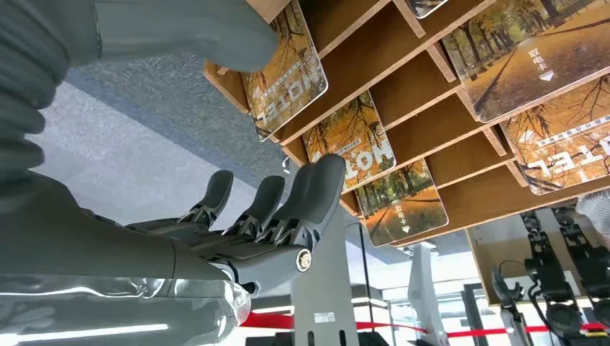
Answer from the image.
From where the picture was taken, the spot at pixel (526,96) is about 13.8 cm away.
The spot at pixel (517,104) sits 14.0 cm from the camera.
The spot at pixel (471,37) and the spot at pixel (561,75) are 4.1 cm apart.
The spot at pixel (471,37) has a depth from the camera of 15.0 cm.
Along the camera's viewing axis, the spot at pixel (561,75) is 13.2 cm out.
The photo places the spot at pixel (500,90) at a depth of 14.3 cm.
